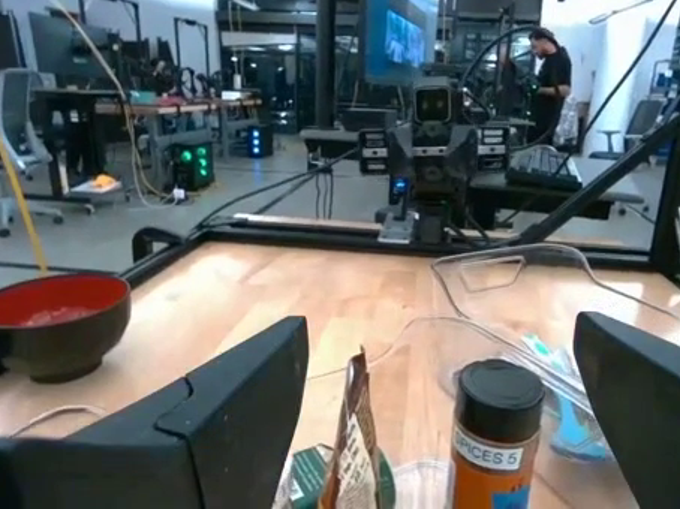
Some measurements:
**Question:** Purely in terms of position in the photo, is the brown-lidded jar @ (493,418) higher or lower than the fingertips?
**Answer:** The brown-lidded jar @ (493,418) is lower in the photo.

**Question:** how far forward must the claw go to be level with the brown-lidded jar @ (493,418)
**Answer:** I'd say 9.6 centimetres.

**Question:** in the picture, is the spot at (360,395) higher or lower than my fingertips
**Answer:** In the picture, the spot at (360,395) appears lower than the fingertips.

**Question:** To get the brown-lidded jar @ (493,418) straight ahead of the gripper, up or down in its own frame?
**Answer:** It's down in the gripper's frame.

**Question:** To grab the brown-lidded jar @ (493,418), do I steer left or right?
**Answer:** I'd say right.

